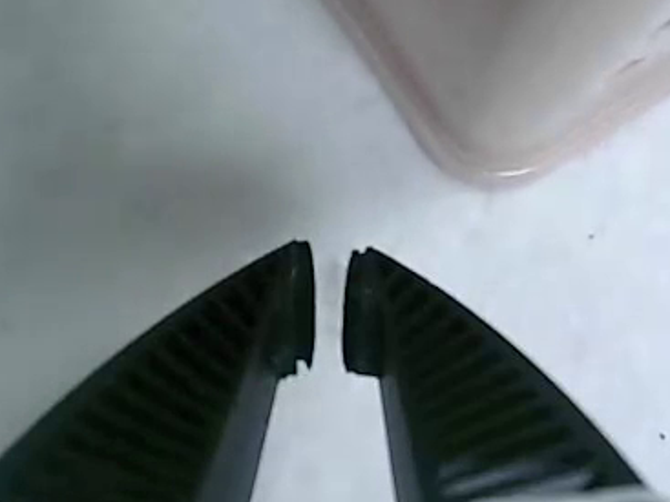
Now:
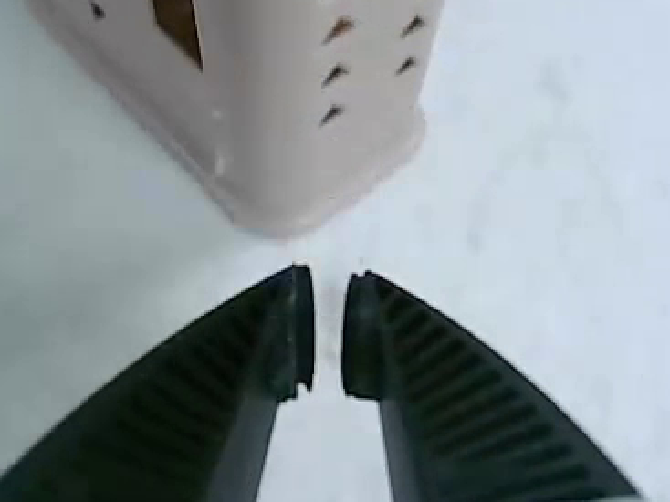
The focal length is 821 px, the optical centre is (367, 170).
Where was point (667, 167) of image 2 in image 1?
out of view
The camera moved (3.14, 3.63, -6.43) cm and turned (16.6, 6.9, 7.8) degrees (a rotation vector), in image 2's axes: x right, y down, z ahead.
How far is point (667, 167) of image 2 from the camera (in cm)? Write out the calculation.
Same point in image 1: out of view, so can't triangulate
Depth ≈ 25.4 cm
